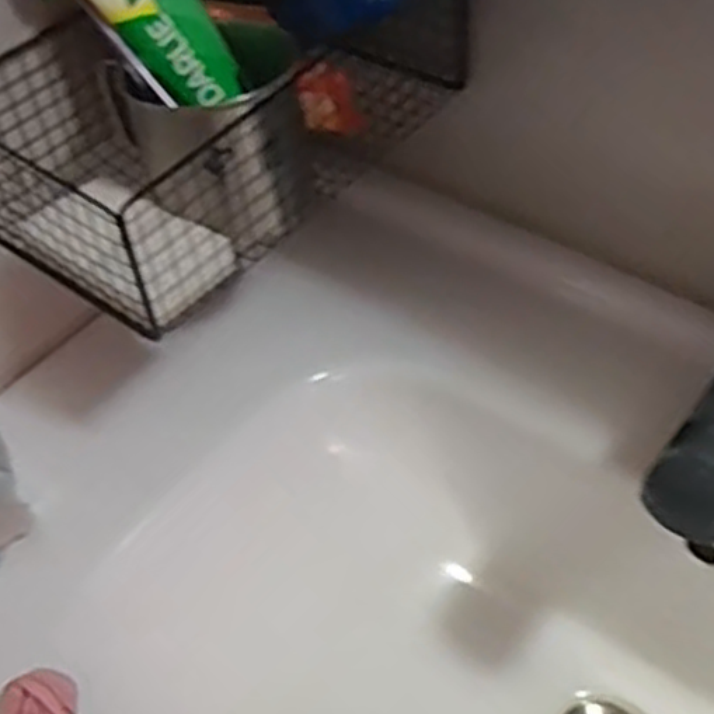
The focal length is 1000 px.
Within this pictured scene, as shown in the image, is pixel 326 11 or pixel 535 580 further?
pixel 535 580

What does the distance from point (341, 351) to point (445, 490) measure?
112 mm

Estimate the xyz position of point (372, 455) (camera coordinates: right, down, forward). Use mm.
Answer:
(10, 62, 631)

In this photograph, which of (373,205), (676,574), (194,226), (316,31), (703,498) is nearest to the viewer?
(703,498)

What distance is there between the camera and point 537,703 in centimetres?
61.9

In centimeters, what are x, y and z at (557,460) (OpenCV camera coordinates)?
(12.9, 6.7, 64.2)

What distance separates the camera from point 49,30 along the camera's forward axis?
551 mm

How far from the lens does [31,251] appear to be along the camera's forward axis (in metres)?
0.543

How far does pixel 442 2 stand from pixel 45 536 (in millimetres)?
376

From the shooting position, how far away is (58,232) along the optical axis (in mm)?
500

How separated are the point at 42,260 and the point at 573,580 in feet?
1.230

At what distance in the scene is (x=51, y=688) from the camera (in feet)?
1.577

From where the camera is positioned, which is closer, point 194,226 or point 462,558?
point 194,226

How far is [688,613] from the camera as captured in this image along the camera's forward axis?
60.2cm

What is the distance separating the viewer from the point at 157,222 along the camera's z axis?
1.526ft

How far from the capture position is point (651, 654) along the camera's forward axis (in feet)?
1.990

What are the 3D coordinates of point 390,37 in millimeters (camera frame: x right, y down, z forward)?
(19, -177, 552)

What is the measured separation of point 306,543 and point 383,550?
50 millimetres

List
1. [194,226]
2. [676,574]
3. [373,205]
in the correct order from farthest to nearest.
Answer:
[373,205] → [676,574] → [194,226]

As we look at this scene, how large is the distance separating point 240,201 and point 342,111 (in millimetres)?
89

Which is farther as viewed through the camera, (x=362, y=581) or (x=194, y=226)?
(x=362, y=581)

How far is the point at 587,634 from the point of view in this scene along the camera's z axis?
0.625m

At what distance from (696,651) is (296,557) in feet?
0.807
